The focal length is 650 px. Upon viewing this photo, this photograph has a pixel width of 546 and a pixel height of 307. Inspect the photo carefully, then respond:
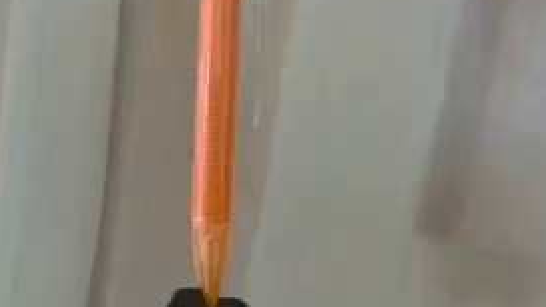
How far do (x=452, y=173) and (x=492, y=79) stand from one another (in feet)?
0.087

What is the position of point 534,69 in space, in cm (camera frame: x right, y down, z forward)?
(6.6, -2.1, 18.5)

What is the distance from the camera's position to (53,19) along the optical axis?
0.194 meters

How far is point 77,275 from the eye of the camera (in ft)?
0.655

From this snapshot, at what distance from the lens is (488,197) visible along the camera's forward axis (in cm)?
18.8

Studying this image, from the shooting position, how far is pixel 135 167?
19.6cm

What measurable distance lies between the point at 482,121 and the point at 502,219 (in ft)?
0.089

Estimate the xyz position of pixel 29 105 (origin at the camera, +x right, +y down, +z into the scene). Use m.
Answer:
(-0.077, -0.015, 0.197)

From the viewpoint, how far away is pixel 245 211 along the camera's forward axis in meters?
0.194

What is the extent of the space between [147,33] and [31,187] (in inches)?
2.42

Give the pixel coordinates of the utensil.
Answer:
(215, 85)

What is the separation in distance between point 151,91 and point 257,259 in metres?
0.059

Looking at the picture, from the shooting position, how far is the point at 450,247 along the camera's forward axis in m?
0.190

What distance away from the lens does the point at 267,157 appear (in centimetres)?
19.2

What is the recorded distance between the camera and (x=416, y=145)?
0.618 feet
